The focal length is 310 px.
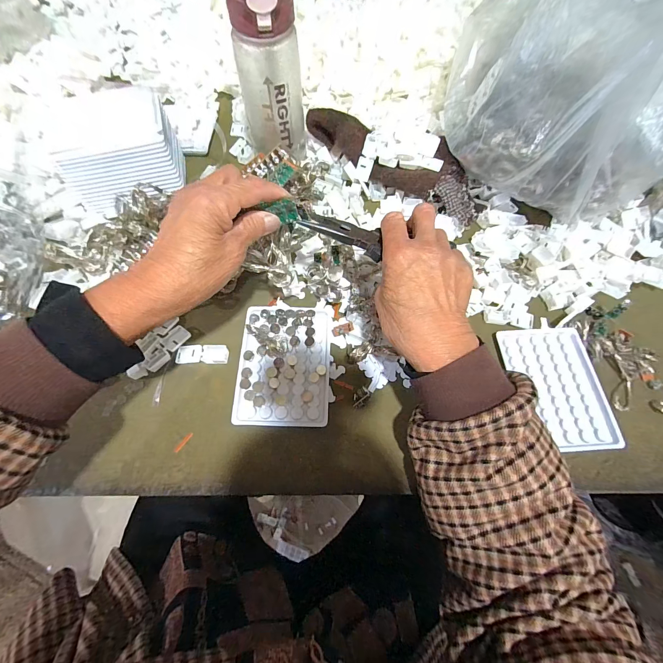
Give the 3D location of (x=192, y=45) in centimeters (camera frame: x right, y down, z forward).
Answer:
(-25.2, -52.0, 57.0)

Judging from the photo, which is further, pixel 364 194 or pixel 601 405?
pixel 364 194

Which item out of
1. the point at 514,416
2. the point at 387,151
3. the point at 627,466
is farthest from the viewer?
the point at 387,151

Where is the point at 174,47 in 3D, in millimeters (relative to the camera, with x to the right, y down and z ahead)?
(-283, -512, 566)

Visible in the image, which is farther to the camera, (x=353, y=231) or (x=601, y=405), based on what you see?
(x=601, y=405)

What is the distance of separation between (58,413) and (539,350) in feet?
1.457

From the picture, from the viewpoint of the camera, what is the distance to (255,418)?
0.314 metres

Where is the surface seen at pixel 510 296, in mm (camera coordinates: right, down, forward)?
(214, -41, 375)

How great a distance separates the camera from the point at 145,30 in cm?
58.7

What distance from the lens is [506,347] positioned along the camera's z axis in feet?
1.157

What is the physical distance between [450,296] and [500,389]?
8.1 centimetres

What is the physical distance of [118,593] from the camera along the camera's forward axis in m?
0.345

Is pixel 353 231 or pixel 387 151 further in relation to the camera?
pixel 387 151

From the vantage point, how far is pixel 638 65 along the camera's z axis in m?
0.254

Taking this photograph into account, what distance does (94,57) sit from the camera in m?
0.525

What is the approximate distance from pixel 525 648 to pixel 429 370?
0.196m

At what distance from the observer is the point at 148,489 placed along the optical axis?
0.295m

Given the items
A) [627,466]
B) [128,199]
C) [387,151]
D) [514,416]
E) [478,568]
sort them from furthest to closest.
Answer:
[387,151]
[128,199]
[627,466]
[478,568]
[514,416]

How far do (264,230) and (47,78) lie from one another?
0.523m

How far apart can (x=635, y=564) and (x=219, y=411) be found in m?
1.193

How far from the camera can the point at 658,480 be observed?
0.990 ft

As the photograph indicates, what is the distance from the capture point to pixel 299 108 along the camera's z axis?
1.325 ft

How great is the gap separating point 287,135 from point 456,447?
413 mm
